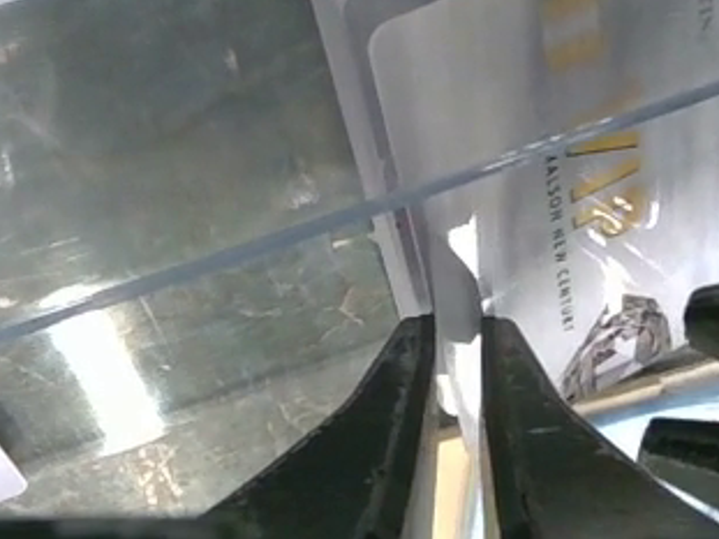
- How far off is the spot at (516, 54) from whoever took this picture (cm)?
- Approx. 13.4 cm
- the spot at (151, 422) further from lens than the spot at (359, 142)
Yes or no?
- Yes
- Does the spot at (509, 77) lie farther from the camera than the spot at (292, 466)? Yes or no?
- Yes
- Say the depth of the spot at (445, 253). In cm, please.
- Approx. 14.6 cm
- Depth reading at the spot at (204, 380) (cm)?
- Approx. 19.2 cm
